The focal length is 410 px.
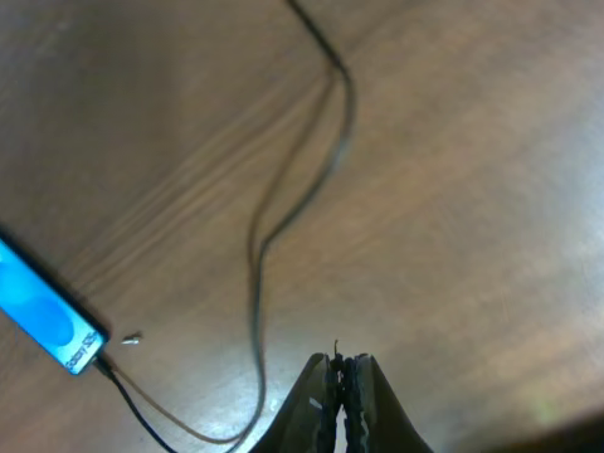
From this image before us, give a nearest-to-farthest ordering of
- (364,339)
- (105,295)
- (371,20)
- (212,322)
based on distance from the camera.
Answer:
(371,20) < (364,339) < (212,322) < (105,295)

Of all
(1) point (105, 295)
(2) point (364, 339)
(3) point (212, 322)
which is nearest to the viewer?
(2) point (364, 339)

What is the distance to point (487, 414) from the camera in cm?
30.9

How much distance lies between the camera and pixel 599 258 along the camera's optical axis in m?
0.25

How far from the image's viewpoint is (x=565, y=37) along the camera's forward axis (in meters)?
0.22

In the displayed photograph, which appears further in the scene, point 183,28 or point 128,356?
point 128,356

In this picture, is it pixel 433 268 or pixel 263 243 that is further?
pixel 263 243

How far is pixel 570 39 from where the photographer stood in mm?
222

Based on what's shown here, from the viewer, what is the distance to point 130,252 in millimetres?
372

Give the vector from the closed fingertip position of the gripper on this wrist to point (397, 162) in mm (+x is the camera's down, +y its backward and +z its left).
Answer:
(-78, -181, -58)

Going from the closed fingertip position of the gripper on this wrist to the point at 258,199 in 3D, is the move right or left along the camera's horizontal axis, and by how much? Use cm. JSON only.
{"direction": "left", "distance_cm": 4.0}

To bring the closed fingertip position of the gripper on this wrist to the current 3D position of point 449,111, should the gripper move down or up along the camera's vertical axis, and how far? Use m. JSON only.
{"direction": "up", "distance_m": 0.109}

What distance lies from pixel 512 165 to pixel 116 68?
0.30m

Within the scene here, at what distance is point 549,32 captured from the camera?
225 mm

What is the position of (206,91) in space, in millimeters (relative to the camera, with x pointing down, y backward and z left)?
(-99, -305, 69)

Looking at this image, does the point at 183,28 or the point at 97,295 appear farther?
the point at 97,295

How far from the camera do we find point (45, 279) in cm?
41.5

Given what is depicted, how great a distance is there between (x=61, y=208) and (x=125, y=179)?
79 mm

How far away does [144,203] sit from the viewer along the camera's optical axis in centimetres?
35.1

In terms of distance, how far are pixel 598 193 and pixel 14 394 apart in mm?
604

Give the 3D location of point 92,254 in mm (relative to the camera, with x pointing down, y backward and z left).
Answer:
(26, -387, 189)

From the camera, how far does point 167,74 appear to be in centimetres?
31.1

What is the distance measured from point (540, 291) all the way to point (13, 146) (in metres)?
0.45

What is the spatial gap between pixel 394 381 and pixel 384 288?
8.3 cm

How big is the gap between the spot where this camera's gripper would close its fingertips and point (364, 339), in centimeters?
23.9

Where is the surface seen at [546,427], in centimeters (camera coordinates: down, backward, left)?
(15.5, -29.7, -18.8)

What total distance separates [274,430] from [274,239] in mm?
263
